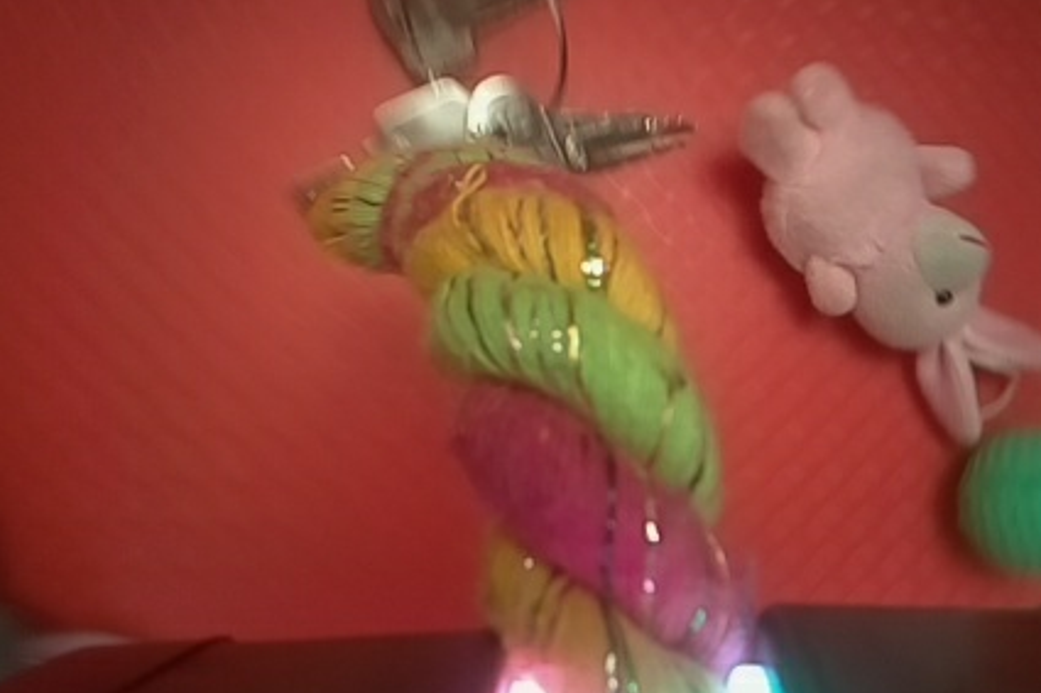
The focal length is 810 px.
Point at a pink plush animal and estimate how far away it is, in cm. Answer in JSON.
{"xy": [851, 211], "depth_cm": 19.4}
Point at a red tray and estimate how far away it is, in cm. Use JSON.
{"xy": [187, 419], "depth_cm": 19.1}
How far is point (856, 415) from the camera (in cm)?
22.0
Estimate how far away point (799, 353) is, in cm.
21.6
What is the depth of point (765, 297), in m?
0.214
